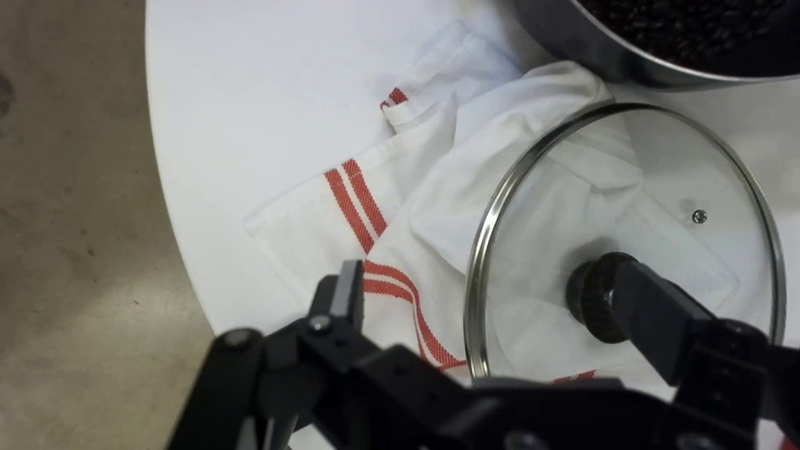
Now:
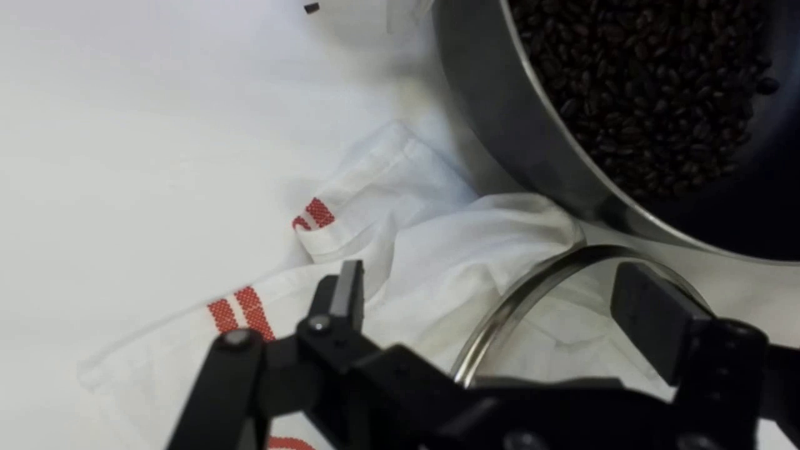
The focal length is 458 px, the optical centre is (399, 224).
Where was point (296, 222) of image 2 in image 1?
[383, 105]
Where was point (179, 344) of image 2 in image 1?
[307, 202]
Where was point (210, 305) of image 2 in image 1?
[326, 173]
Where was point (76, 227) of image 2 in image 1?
[235, 120]
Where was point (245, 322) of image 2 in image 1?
[350, 186]
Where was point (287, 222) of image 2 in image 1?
[376, 105]
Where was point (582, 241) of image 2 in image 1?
[611, 99]
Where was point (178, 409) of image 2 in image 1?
[309, 249]
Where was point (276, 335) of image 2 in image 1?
[373, 195]
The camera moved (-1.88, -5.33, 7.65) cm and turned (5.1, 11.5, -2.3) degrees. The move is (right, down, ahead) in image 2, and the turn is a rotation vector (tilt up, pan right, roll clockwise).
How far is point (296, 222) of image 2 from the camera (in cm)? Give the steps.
Same point in image 1: (383, 105)
Lens distortion: small
With the camera's turn undone = (383, 105) rotated by (-5.1, -11.5, 2.3) degrees = (294, 143)
Disparity in y = 143 − 222 = -79 px
Pixels from centre = 143 − 224 = -81 px
Depth = (focal length × move down − pixels from centre × move ahead) ÷ disparity = (458 × (-5.33) − (-81) × 7.65) ÷ (-79) = (-2441.14 − (-619.65)) ÷ (-79) = -1821.49 ÷ (-79) = 23.1 cm
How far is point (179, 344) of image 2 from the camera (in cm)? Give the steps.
Same point in image 1: (307, 202)
Lens distortion: small
With the camera's turn undone = (307, 202) rotated by (-5.1, -11.5, 2.3) degrees = (206, 237)
Disparity in y = 237 − 344 = -107 px
Pixels from centre = 237 − 224 = 13 px
Depth = (focal length × move down − pixels from centre × move ahead) ÷ disparity = (458 × (-5.33) − 13 × 7.65) ÷ (-107) = (-2441.14 − 99.45) ÷ (-107) = -2540.59 ÷ (-107) = 23.7 cm
